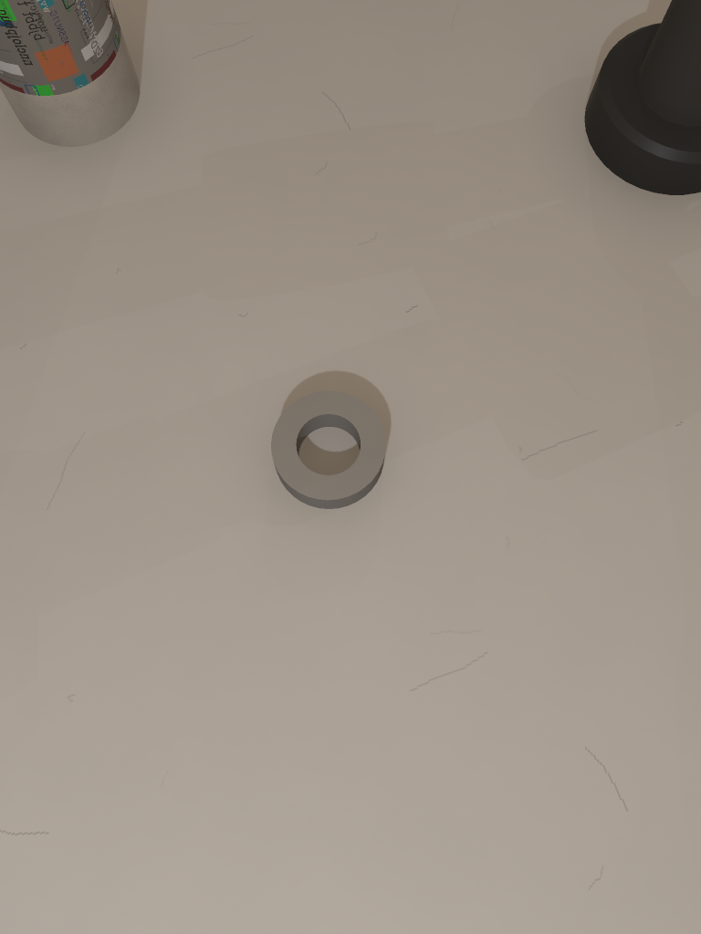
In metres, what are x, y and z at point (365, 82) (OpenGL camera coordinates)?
(0.009, 0.235, -0.458)

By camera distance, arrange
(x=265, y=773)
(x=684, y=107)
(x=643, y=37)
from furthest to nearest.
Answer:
(x=643, y=37)
(x=684, y=107)
(x=265, y=773)

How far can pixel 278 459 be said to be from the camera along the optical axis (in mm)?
370

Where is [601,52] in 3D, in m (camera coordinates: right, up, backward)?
(0.155, 0.257, -0.465)

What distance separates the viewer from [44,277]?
42.0 cm

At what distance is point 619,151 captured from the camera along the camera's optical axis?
1.381ft

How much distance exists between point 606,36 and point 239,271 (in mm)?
277

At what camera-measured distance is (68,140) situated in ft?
1.443

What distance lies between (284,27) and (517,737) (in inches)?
17.17

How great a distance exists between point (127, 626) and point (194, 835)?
101 mm

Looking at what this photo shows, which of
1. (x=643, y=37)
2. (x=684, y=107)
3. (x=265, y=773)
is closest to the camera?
(x=265, y=773)

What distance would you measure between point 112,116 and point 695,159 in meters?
0.328

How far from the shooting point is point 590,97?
44.0cm

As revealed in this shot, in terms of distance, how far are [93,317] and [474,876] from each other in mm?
339

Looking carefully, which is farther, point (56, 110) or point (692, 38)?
point (56, 110)

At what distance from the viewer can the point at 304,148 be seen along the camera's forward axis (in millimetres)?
445

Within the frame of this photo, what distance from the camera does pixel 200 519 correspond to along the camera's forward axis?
38.1cm

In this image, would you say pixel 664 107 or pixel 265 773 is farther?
pixel 664 107

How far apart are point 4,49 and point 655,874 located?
0.503 metres

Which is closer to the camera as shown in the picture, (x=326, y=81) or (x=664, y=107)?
(x=664, y=107)

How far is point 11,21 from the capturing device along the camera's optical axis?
36.1cm

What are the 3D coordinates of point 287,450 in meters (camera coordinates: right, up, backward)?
(-0.031, 0.008, -0.371)

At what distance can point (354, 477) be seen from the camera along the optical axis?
367 millimetres
